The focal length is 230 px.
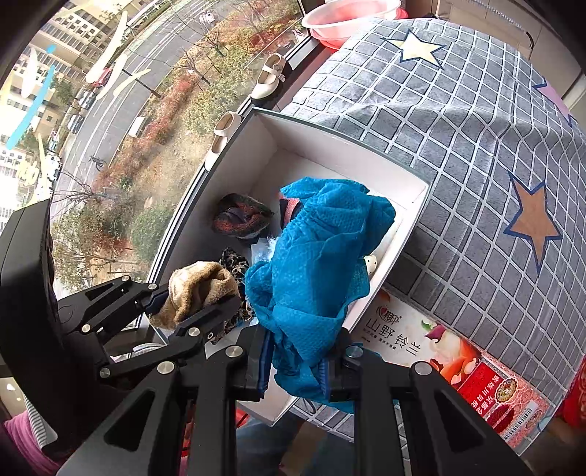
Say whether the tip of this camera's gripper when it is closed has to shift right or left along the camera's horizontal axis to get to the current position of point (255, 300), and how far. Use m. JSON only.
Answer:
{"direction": "left", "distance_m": 0.018}

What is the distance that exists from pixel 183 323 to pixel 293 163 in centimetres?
24.7

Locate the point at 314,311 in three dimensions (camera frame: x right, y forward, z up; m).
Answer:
(0.007, 0.078, -0.022)

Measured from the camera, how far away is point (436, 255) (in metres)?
0.24

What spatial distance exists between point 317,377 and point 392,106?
1.054ft

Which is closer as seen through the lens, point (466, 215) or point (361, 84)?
point (466, 215)

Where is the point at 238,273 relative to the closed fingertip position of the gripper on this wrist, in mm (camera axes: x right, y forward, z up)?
(-63, 109, 11)

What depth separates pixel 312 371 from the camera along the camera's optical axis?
89 mm

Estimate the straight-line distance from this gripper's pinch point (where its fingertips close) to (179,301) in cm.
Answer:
7.8

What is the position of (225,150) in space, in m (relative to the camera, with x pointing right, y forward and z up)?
(-0.074, 0.216, 0.106)

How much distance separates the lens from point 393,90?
261 mm

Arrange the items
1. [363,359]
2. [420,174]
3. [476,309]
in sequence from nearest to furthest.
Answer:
[363,359], [420,174], [476,309]

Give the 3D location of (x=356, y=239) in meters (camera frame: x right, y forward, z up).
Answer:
(0.023, 0.085, 0.004)

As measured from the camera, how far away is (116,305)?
11.3cm

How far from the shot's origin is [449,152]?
23.9cm

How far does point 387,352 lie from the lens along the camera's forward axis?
188 mm

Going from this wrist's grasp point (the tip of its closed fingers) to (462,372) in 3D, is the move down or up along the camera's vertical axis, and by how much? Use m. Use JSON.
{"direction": "down", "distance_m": 0.091}

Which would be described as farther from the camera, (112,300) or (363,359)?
(112,300)

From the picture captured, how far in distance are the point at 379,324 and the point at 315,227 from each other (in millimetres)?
154

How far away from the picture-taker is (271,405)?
20.9cm

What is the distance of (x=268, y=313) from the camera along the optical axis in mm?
91

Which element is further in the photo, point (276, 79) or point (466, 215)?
point (276, 79)

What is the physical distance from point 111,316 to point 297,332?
12.5 cm

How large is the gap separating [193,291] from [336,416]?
26.3cm

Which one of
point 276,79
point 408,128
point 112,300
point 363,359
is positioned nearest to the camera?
point 363,359

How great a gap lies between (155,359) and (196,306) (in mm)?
48

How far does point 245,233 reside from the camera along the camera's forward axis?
0.771 feet
